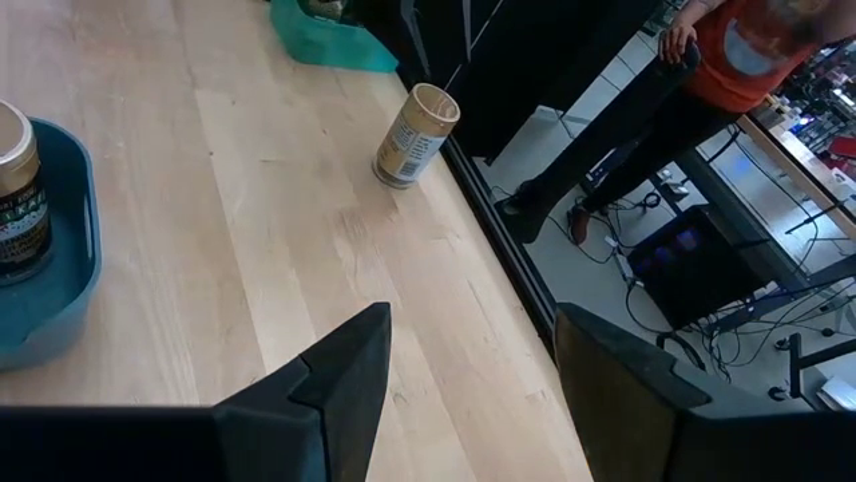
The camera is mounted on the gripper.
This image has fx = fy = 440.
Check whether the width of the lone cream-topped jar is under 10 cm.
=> Yes
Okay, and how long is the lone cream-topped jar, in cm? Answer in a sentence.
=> The object referred to as the lone cream-topped jar is roughly 12.4 cm long.
